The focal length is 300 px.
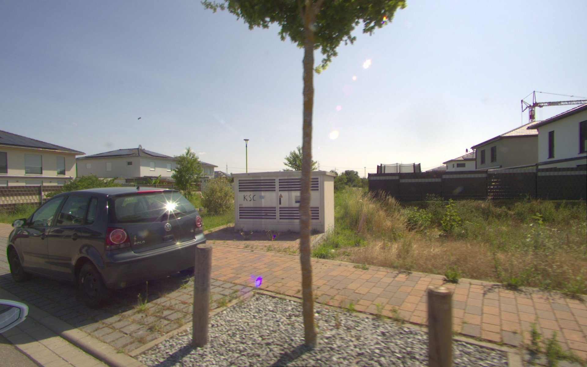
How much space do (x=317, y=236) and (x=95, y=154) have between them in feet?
171

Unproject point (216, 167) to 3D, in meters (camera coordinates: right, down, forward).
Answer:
(-17.44, -4.67, 67.90)

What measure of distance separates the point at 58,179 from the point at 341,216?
37.5 meters

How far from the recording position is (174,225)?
4.19 meters

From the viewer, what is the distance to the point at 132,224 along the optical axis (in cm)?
376

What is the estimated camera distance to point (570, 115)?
73.7 ft

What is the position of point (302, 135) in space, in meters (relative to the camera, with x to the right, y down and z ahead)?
(0.07, -0.43, 2.45)

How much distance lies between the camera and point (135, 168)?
44.4 metres

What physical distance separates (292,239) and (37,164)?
38.2 meters

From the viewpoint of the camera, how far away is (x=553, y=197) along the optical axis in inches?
679

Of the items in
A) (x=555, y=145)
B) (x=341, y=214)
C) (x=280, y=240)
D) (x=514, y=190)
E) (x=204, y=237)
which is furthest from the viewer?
(x=555, y=145)

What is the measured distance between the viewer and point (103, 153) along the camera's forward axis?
4915cm

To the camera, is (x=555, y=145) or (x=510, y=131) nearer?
(x=555, y=145)

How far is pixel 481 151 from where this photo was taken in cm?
4097

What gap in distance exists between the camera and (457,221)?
13739mm

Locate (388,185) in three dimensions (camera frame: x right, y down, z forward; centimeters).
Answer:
(626, -22, 1984)

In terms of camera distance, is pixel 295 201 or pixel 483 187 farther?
pixel 483 187

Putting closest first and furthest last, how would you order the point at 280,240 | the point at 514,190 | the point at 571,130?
the point at 280,240, the point at 514,190, the point at 571,130

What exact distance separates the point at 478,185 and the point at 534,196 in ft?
9.52

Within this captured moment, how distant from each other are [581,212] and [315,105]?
19797 mm

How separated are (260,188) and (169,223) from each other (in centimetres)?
494

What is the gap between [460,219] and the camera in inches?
548

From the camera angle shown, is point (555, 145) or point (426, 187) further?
point (555, 145)
